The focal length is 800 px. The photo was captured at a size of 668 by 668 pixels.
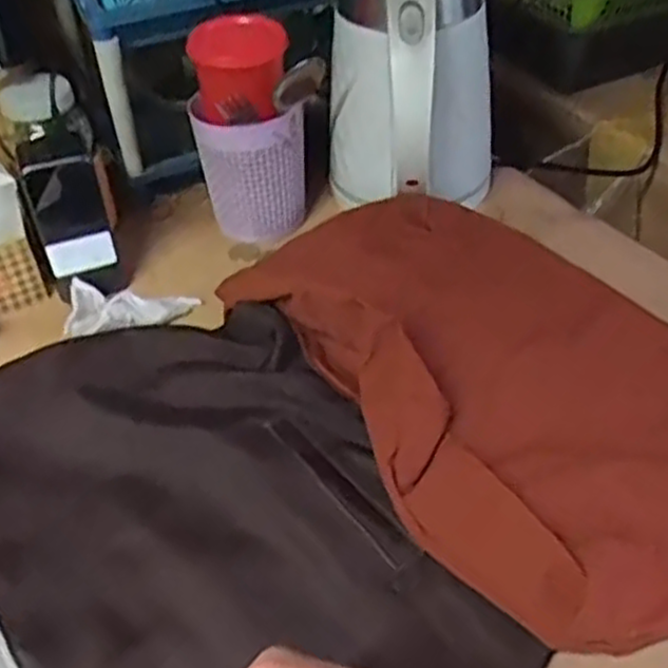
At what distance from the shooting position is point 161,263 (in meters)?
0.71

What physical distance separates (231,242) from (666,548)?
0.44 m

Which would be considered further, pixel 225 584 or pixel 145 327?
pixel 145 327

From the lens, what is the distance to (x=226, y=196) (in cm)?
69.9

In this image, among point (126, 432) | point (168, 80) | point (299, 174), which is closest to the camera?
point (126, 432)

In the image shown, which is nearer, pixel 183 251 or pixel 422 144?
pixel 422 144

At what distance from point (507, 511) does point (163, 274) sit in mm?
384

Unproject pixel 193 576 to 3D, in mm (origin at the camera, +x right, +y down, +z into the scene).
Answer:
(-82, 141, 470)

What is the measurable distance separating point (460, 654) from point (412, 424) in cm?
14.1

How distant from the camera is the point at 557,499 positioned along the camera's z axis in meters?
0.47

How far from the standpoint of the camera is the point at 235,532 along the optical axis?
487mm

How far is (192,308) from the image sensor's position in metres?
0.66

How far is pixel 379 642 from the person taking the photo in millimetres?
433

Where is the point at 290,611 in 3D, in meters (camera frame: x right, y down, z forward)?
(-0.024, 0.154, 0.449)

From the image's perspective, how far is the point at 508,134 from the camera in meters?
1.01

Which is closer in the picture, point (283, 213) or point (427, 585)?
point (427, 585)

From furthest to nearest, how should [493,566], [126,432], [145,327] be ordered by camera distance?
[145,327]
[126,432]
[493,566]

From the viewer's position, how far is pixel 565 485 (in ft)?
1.56

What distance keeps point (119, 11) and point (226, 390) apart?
0.34 meters

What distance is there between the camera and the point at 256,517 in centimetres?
49.2

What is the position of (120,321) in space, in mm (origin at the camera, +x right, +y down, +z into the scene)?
(-165, -10, 621)

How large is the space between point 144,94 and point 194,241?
202 millimetres

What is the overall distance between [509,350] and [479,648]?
0.21 m
